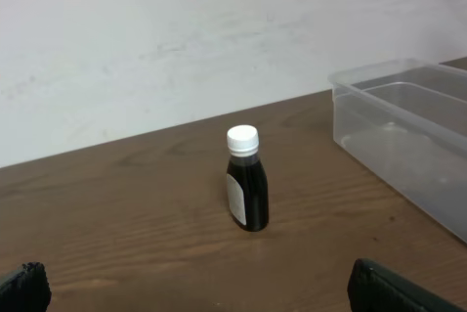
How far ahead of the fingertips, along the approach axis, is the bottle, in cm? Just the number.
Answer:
20.3
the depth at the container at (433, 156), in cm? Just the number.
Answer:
29.4
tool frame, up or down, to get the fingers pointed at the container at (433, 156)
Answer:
down
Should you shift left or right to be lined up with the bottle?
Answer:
right
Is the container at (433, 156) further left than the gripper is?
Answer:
no
